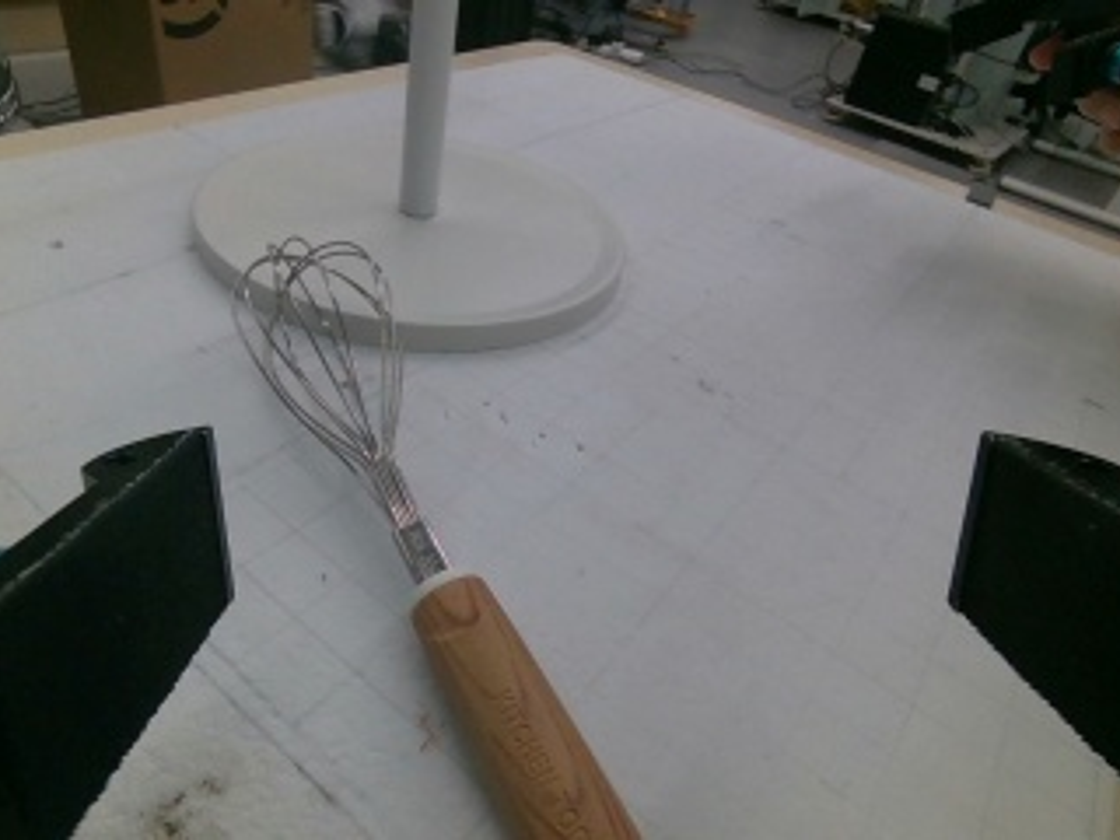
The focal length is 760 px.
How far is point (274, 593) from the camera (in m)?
0.21
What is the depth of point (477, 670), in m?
0.18
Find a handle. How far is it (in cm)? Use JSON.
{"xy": [554, 792], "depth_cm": 16.4}
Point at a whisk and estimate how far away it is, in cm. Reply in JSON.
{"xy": [299, 306], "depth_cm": 30.5}
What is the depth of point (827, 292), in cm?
41.3
